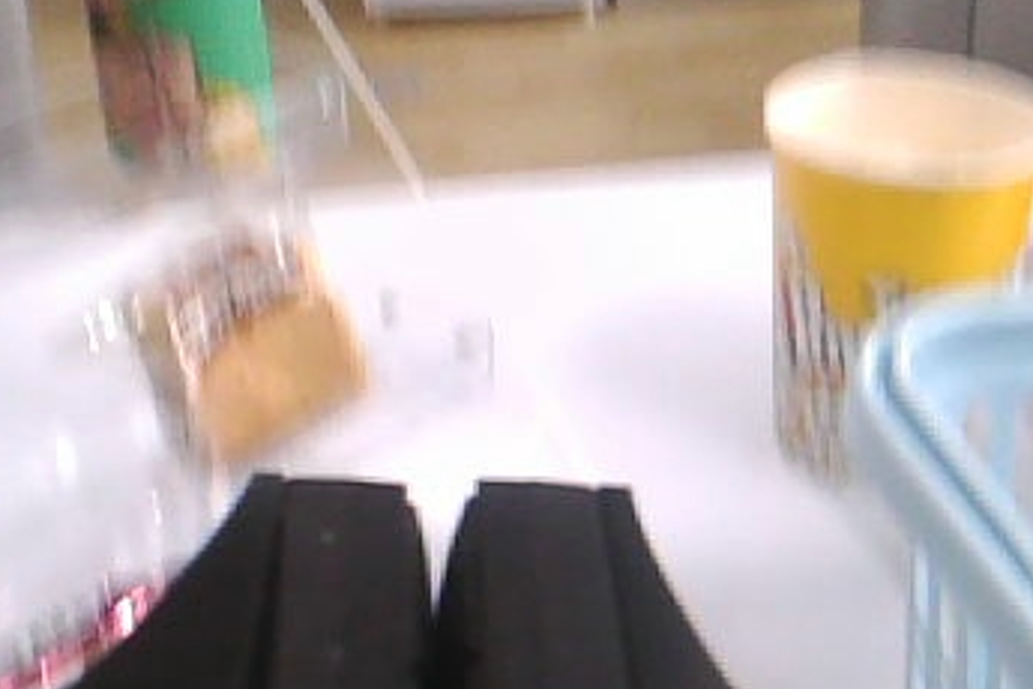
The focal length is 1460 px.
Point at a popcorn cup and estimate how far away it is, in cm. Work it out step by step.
Pixel: (962, 160)
Edges: (775, 268), (1015, 260)
Apparent size = √((1015 − 775)² + (268 − 260)²) = 240 px
True size ≈ 9.7 cm
Depth = focal length × true size ÷ apparent size = 1460 × 9.7 ÷ 240 = 59.0 cm
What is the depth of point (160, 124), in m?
0.536
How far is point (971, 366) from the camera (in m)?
0.467
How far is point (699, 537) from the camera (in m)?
0.659
